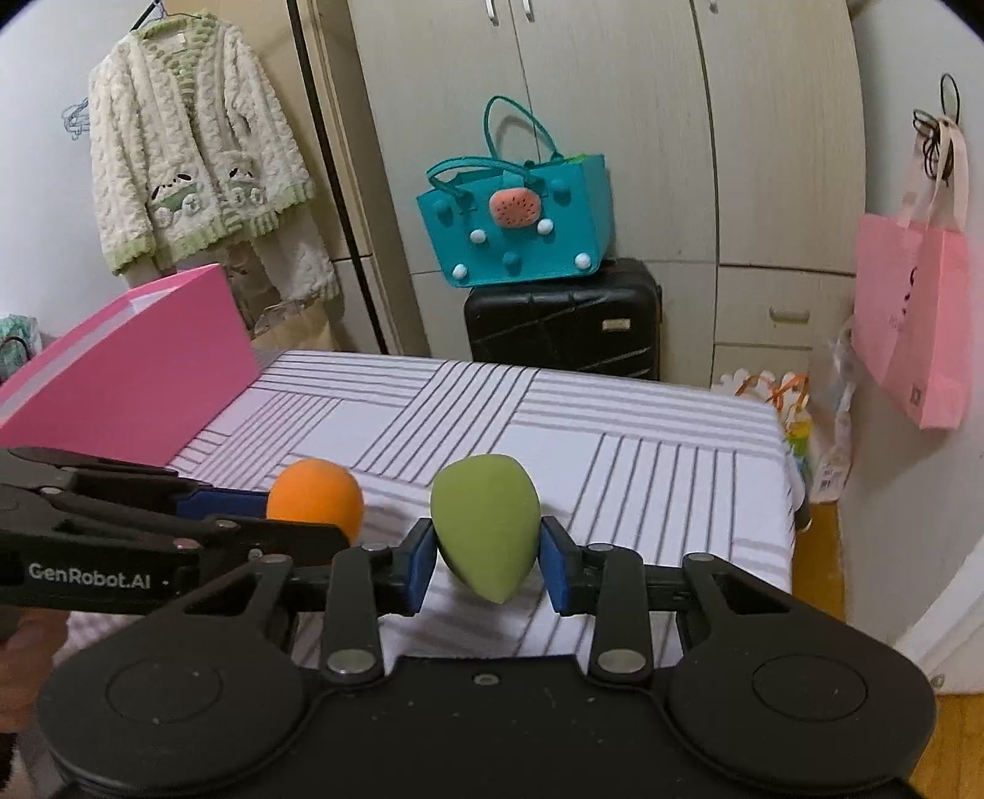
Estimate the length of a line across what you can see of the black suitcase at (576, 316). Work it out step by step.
Real size ≈ 34.4 cm
Edge pixels: (463, 311), (661, 320)
Size in pixels = √((661 − 463)² + (320 − 311)²) = 198 px
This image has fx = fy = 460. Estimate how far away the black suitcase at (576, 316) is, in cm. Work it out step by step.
Depth = focal length × real size / size in pixels = 460 × 34.4 / 198 = 79.9 cm
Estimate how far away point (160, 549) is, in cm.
8.2
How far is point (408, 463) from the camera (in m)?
0.235
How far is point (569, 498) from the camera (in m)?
0.197
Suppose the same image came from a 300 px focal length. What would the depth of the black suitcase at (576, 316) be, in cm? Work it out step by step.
Depth = focal length × real size / size in pixels = 300 × 34.4 / 198 = 52.1 cm
